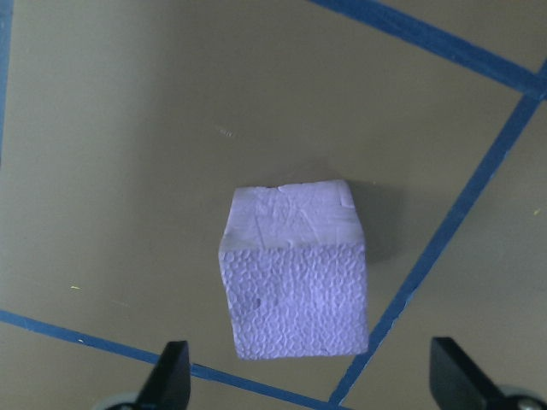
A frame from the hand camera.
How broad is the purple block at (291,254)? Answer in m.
Close to 0.055 meters.
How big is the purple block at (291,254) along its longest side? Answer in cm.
It's about 8.1 centimeters long.
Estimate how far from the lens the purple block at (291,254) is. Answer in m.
Around 0.150 meters.
